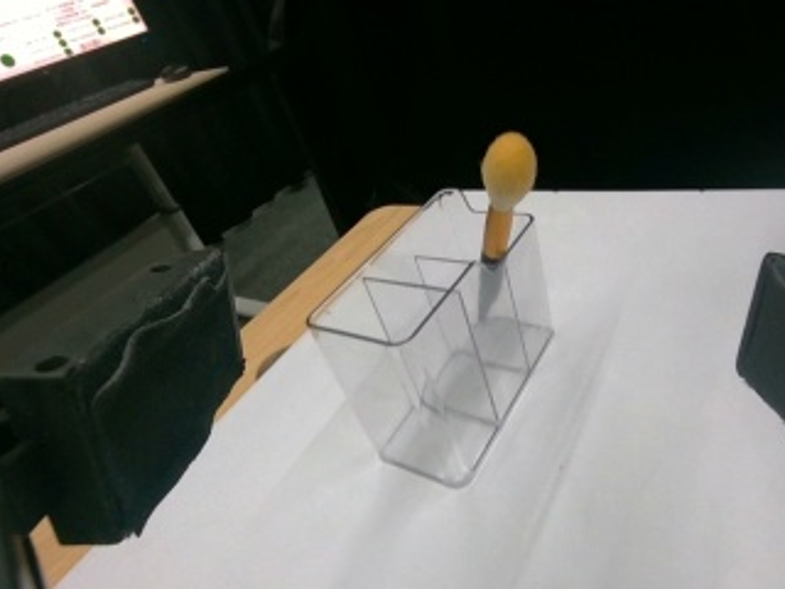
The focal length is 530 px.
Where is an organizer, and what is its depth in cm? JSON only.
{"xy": [430, 330], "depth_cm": 22.5}
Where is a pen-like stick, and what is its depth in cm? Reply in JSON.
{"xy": [511, 163], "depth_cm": 20.6}
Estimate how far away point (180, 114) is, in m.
1.086
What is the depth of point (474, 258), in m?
0.332
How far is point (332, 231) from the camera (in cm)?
216.0
